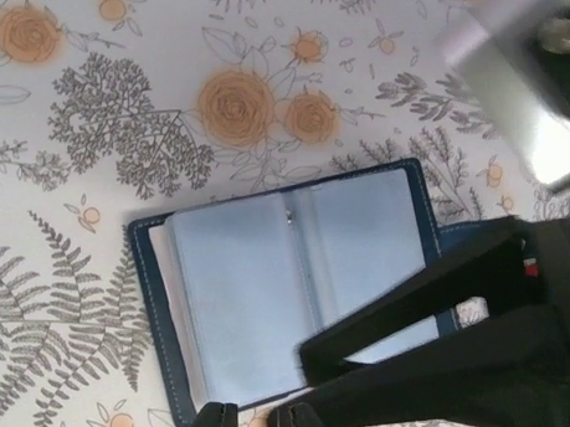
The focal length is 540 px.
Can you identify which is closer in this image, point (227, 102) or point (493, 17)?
point (493, 17)

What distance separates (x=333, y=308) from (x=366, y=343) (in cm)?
11.6

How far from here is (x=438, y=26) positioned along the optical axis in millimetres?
326

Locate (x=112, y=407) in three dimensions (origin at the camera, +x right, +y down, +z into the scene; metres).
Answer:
(-0.082, 0.092, 0.245)

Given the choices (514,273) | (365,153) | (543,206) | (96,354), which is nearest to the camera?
(514,273)

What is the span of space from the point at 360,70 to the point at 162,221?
0.140m

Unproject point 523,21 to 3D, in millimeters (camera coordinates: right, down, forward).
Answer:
(40, -32, 95)

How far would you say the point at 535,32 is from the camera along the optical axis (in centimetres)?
9.5

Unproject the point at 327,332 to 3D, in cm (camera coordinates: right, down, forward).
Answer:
(1.3, 3.8, 17.1)

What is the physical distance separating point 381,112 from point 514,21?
0.214 m

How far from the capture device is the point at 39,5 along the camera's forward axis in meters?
0.252

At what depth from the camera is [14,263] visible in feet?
0.778

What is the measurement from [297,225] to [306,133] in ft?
0.167

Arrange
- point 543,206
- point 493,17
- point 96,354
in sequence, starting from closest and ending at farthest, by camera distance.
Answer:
point 493,17
point 96,354
point 543,206

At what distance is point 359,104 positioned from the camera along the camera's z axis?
0.996ft

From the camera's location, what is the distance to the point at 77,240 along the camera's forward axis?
248 millimetres

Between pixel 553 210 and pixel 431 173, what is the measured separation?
3.45 inches

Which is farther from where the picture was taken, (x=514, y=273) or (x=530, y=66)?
(x=514, y=273)

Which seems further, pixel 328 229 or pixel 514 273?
pixel 328 229

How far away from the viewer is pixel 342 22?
305 millimetres

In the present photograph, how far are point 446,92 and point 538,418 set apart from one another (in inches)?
9.96

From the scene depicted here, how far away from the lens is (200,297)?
25.4 centimetres

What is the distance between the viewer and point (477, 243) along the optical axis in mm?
154
